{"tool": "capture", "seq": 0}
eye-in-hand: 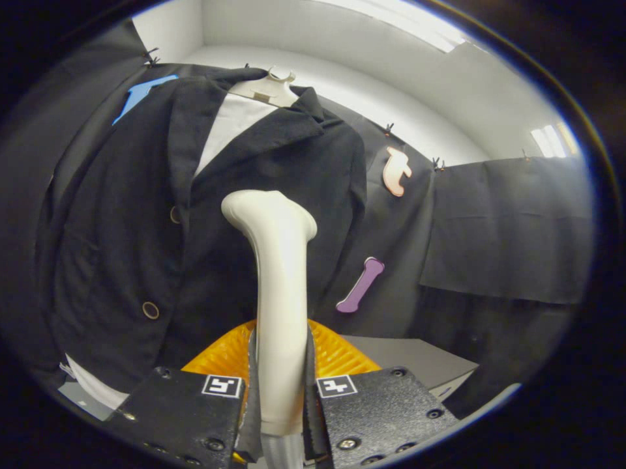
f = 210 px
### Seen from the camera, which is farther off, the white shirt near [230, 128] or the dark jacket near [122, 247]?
Looks like the white shirt.

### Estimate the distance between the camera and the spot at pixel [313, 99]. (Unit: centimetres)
About 30.1 cm from the camera.

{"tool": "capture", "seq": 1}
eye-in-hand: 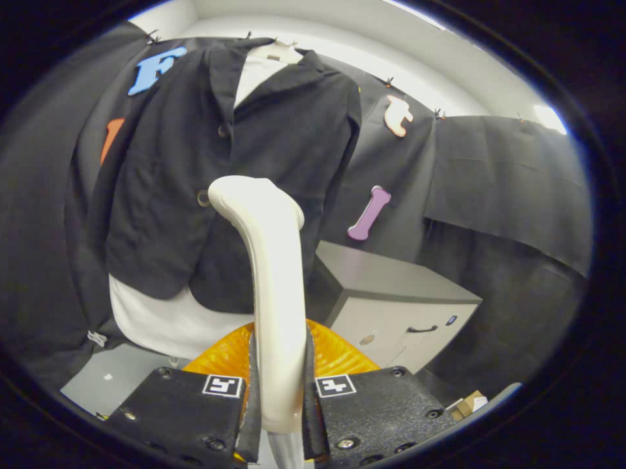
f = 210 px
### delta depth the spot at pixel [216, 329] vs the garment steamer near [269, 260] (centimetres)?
17.2 cm farther.

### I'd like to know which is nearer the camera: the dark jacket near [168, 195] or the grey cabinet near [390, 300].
The dark jacket, I think.

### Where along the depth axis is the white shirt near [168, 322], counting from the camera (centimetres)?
Roughly 26.2 cm.

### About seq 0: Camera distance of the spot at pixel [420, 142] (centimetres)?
122.6 cm or so.

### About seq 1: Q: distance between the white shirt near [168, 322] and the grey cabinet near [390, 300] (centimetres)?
Straight line: 37.3 cm.

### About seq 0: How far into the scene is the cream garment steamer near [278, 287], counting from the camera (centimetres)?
It's roughly 11.9 cm from the lens.

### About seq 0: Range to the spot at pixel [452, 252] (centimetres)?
The depth is 86.9 cm.

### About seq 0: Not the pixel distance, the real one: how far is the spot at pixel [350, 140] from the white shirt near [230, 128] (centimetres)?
Around 20.6 cm.

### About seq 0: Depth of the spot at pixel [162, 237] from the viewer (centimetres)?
That's 17.9 cm.

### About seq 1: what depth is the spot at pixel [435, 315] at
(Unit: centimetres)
About 37.8 cm from the camera.

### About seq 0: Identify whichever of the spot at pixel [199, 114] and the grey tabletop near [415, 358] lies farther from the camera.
Farther: the grey tabletop near [415, 358]

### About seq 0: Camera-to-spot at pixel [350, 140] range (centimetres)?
Approximately 33.2 cm.

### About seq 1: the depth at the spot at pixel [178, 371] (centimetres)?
The camera is 5.4 cm from the spot at pixel [178, 371].

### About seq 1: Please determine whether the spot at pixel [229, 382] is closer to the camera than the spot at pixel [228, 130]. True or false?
true

